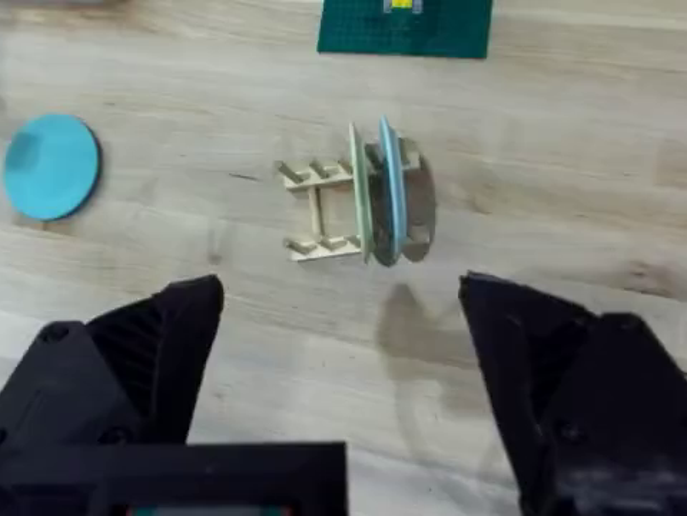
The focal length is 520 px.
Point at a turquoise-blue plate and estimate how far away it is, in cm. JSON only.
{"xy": [52, 166], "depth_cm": 55.8}
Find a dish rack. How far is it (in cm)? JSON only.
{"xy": [321, 212], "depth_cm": 49.2}
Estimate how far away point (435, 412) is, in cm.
45.4
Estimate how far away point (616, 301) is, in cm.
43.3
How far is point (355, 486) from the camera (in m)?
0.460
